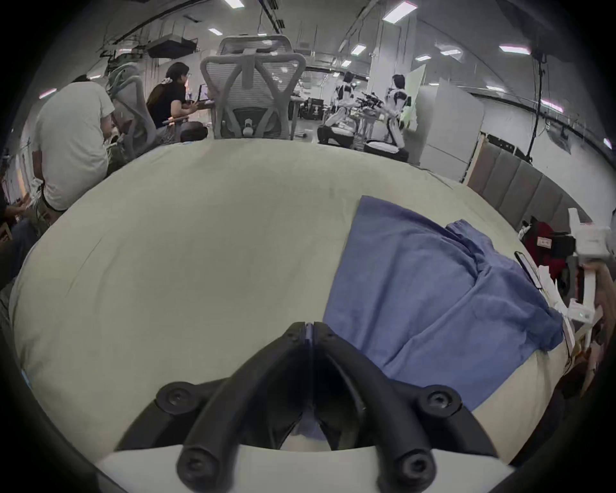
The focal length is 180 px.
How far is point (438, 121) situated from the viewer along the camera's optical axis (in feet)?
6.221

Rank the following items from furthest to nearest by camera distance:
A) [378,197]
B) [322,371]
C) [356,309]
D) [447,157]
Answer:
[447,157], [378,197], [356,309], [322,371]

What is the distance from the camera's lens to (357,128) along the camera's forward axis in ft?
10.469

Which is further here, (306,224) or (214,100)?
(214,100)

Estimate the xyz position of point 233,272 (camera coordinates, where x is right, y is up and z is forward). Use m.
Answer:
(-0.087, -0.029, 0.199)

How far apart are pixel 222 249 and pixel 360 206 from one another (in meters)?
0.249

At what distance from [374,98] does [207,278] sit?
9.391 ft

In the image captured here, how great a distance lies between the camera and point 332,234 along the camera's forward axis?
27.4cm

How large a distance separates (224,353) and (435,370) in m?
0.202

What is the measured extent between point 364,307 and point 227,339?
137 millimetres

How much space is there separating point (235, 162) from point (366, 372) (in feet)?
1.892

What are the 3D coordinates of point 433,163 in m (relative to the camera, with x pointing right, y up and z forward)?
(2.072, 1.379, 2.364)

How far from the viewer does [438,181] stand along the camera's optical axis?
27.34 inches

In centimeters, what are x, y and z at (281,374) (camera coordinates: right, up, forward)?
(-1.2, -5.7, 6.9)

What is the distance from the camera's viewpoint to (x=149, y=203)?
0.287 meters

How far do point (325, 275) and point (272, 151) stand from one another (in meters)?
0.573

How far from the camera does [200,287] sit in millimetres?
176

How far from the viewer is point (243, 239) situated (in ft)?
0.794

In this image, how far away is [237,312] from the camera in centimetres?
16.4

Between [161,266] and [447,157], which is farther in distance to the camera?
[447,157]

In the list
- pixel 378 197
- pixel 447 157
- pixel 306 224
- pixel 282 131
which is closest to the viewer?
pixel 306 224

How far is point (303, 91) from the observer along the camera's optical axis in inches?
192.21
